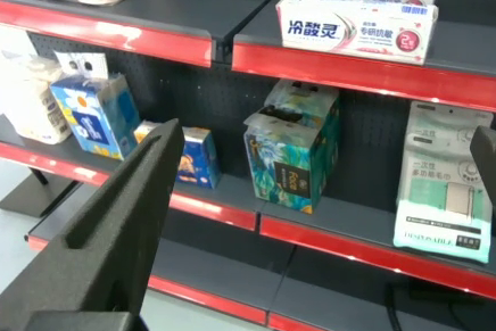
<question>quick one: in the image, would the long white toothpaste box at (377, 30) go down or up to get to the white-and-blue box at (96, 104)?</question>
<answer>down</answer>
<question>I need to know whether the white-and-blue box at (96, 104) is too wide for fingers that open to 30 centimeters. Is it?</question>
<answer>No.</answer>
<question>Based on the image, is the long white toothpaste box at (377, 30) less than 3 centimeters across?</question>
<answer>No.</answer>
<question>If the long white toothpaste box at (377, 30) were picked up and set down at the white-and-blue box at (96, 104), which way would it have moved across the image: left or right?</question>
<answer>left</answer>
